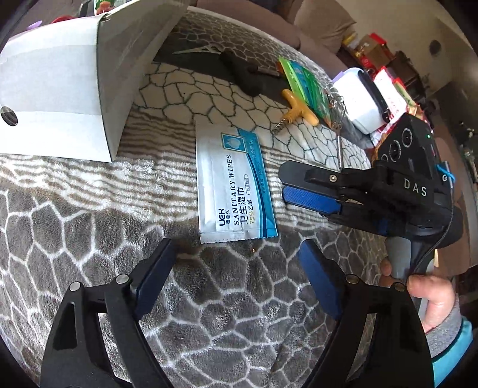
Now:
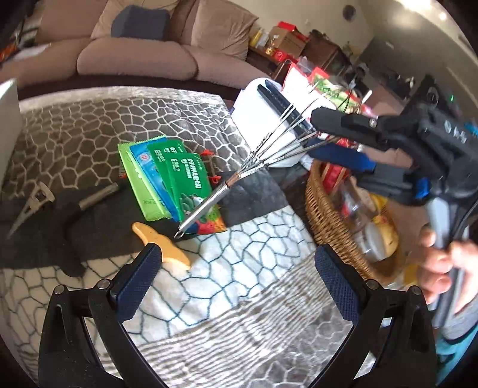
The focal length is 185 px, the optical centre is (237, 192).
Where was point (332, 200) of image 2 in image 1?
hidden
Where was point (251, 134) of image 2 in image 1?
[348, 98]
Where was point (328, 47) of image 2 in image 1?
[409, 72]
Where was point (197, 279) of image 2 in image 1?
[320, 142]
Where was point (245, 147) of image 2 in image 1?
[342, 104]
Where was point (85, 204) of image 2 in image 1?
[260, 68]
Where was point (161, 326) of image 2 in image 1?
[300, 149]
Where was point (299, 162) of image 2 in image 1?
[370, 135]
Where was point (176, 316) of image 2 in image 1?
[310, 150]
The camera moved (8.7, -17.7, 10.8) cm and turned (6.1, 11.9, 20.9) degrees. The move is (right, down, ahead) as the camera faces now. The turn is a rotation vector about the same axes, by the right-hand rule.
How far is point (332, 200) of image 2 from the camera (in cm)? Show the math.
Match in image 1: hidden, so can't triangulate
Depth by eye ≈ 30.9 cm
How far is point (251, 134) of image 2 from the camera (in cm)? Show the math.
Match in image 1: (348, 98)
Lens distortion: too large to triangulate
Depth by eye ≈ 37.0 cm
